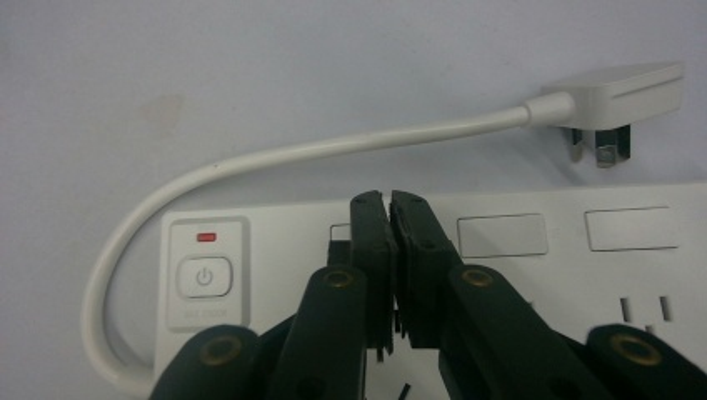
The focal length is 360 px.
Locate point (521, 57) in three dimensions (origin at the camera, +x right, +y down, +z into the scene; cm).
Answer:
(7.6, -6.4, 16.2)

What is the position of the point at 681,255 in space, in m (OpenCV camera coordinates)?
(0.110, 0.019, 0.120)

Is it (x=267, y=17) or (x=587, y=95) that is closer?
(x=587, y=95)

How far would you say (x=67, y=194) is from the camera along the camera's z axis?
16.1 centimetres

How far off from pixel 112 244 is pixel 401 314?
130mm

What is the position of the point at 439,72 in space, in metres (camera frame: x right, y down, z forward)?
(0.039, -0.057, 0.163)

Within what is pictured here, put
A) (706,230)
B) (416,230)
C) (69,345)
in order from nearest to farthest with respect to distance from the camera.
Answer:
(416,230)
(706,230)
(69,345)

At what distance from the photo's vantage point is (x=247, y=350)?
0.056m

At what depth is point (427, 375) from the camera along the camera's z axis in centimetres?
11.8

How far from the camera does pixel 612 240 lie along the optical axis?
122 mm

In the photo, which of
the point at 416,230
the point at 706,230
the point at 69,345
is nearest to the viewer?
the point at 416,230

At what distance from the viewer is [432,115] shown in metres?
0.160

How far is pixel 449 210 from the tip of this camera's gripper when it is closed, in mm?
29

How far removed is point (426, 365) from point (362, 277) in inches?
2.58

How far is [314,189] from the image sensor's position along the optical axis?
0.156 meters

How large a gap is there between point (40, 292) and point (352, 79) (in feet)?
0.535

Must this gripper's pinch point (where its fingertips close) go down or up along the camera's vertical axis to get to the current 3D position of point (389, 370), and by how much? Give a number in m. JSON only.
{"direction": "down", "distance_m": 0.050}

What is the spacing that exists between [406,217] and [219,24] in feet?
0.481

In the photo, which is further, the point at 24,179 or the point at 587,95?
the point at 24,179

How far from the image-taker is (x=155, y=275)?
152mm

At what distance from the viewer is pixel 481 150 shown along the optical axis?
0.510 feet

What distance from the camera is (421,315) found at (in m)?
0.075

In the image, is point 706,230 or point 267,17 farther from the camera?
point 267,17

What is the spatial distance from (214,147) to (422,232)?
11.7cm

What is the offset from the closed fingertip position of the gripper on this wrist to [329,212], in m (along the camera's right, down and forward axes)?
(-0.017, -0.002, 0.016)

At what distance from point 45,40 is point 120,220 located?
102 mm

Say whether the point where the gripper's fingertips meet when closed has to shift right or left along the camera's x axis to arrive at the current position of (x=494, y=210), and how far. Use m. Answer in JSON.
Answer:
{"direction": "right", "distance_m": 0.040}
